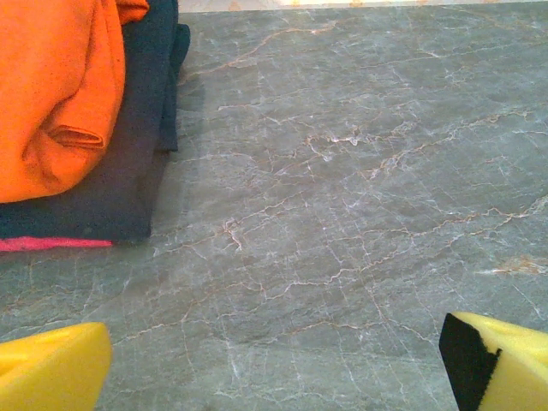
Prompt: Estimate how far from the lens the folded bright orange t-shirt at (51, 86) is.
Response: ~0.151m

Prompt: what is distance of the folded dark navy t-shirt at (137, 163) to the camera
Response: ~0.180m

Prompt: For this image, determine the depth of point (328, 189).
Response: ~0.212m

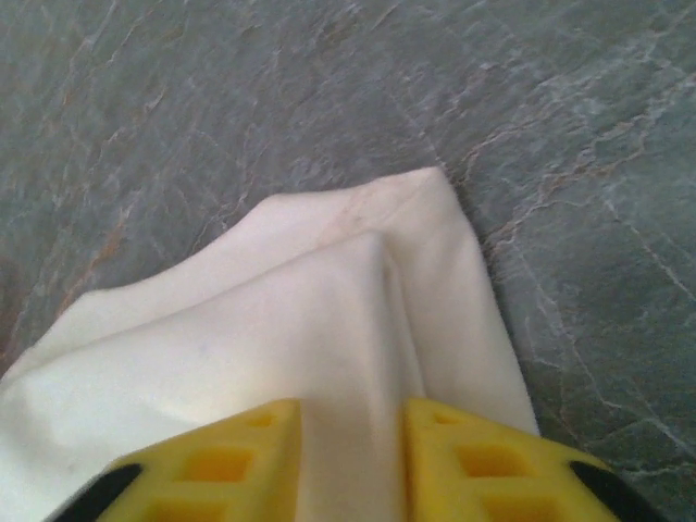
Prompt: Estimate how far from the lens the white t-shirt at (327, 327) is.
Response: ~0.098m

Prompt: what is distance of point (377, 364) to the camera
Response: ~0.092m

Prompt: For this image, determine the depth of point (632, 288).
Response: ~0.089m

